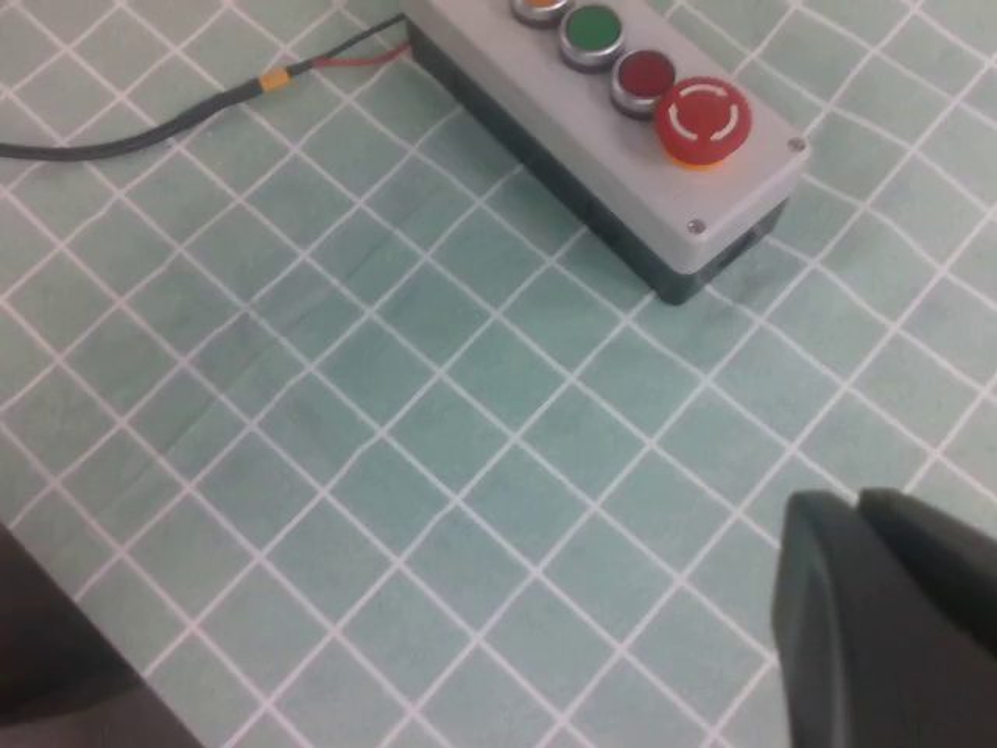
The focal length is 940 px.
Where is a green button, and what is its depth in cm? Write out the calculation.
Pixel: (594, 30)
Endpoints: (566, 28), (620, 28)
Size in pixels = 620 - 566 = 54 px
Physical size ≈ 2.4 cm
Depth = focal length · physical size / size in pixels = 940 · 2.4 / 54 = 41.8 cm
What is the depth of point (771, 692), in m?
0.390
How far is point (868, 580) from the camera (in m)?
0.079
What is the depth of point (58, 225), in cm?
48.6
